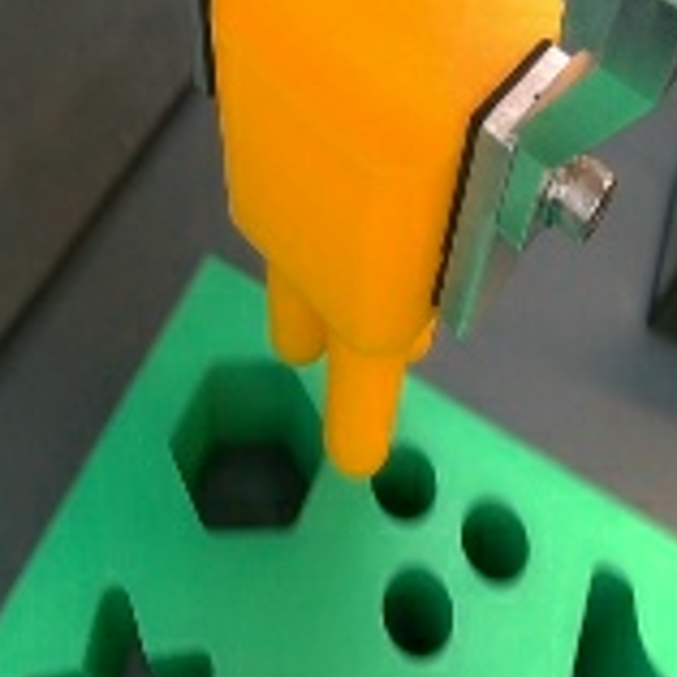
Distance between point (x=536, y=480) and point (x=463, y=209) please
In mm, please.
135mm.
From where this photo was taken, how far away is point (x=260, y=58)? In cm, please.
11.8cm.
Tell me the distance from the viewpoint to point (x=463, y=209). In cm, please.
11.7cm.
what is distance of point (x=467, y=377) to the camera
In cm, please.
30.6cm.
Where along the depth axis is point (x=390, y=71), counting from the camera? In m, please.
0.113m.
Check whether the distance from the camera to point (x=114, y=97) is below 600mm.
Yes.
